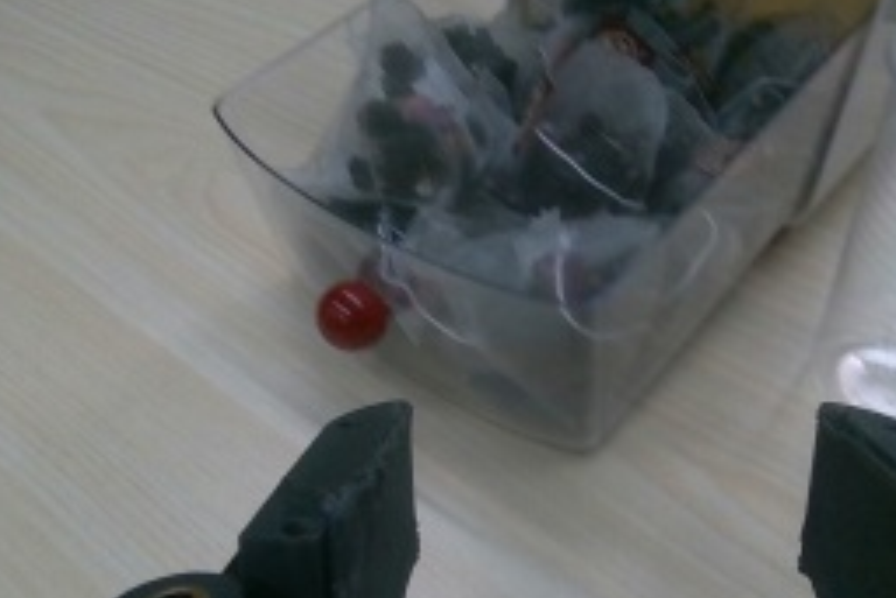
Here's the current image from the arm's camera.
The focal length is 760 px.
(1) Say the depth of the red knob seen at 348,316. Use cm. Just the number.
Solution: 18.1
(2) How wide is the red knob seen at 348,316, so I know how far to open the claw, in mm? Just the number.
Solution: 16
